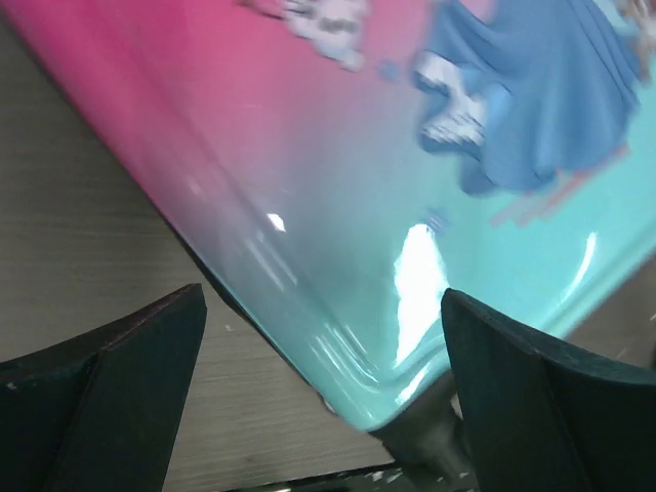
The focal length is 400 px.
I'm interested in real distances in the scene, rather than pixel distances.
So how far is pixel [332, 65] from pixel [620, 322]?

57.6 centimeters

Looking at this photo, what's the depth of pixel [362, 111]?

18.3 centimeters

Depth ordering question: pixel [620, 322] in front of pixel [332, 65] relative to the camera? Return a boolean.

false

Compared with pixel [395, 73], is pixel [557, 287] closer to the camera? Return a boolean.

false

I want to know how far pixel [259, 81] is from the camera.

17.3 centimeters

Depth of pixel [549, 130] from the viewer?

21.4 centimeters

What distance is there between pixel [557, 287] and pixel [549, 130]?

8.6 centimeters

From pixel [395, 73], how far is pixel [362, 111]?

2.5 centimeters

